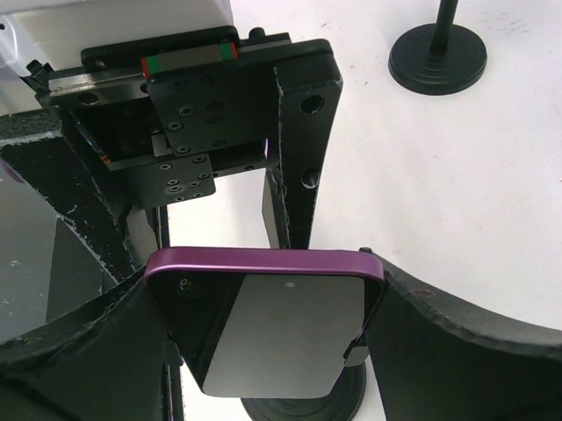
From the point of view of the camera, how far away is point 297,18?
55.8 centimetres

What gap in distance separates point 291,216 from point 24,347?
4.10 inches

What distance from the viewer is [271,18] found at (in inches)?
22.35

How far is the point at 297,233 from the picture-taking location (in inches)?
6.14

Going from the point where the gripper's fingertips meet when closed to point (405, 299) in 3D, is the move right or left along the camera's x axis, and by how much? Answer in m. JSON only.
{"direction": "right", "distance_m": 0.041}

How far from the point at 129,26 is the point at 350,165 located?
338mm

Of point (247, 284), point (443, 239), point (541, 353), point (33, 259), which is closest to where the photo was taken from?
point (541, 353)

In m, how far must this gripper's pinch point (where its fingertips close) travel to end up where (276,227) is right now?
0.019

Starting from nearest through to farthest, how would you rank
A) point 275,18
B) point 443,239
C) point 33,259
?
1. point 443,239
2. point 33,259
3. point 275,18

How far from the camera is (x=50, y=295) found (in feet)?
1.304

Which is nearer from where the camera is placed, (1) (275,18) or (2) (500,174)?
(2) (500,174)

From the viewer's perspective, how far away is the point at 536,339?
6.4 cm

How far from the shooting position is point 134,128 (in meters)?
0.141

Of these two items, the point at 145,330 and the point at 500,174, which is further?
the point at 500,174

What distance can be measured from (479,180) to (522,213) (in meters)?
0.050

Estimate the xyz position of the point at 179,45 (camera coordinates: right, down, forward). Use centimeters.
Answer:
(-3.2, -5.2, 11.6)

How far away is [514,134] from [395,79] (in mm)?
150

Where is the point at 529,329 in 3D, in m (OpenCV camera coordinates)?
(0.049, 0.023, 0.075)

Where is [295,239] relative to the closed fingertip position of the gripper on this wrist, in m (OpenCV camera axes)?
(0.015, -0.005, 0.008)

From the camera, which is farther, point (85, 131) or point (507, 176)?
point (507, 176)

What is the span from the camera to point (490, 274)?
348 millimetres

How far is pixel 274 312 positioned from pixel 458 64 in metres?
0.453

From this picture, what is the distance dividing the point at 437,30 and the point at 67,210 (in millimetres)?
460

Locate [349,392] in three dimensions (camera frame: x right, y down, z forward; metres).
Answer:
(0.055, 0.149, 0.308)

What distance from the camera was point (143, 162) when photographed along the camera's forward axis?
149 millimetres

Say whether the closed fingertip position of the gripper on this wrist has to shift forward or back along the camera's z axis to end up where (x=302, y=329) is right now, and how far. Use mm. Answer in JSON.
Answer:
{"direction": "back", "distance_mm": 33}

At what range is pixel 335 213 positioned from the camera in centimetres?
39.9
